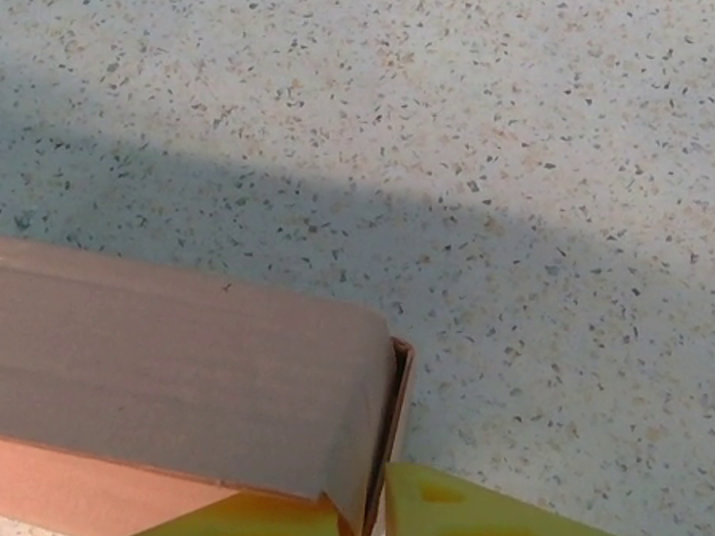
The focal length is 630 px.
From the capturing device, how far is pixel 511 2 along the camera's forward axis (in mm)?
248

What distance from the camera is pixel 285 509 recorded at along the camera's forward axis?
75 mm

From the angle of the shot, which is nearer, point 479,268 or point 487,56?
point 479,268

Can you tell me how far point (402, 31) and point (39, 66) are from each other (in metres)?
0.15

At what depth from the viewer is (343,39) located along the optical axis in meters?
0.25

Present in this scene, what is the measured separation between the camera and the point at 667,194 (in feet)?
0.71

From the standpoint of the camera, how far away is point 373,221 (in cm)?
22.2

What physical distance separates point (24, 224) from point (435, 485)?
0.682ft

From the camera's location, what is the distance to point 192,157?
0.777 ft

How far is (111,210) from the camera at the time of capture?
0.762 feet

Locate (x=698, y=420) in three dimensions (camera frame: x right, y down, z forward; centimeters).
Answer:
(10.4, 4.6, 19.1)

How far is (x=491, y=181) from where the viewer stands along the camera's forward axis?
0.22m

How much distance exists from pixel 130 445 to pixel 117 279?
0.03m

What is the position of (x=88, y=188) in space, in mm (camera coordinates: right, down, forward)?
(-102, -30, 236)

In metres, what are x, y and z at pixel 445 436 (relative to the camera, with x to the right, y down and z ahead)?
(0.027, 0.052, 0.196)

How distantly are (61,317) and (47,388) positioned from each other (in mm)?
13

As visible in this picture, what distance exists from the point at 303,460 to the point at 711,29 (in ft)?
0.79

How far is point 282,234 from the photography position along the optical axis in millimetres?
223

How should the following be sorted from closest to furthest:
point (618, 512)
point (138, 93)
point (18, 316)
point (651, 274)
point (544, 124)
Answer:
1. point (18, 316)
2. point (618, 512)
3. point (651, 274)
4. point (544, 124)
5. point (138, 93)

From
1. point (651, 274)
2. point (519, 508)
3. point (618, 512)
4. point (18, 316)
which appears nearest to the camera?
point (519, 508)

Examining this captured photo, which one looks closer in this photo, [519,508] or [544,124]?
[519,508]

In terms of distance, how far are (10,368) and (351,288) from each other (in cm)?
13.2

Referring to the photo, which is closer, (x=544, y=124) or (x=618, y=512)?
(x=618, y=512)
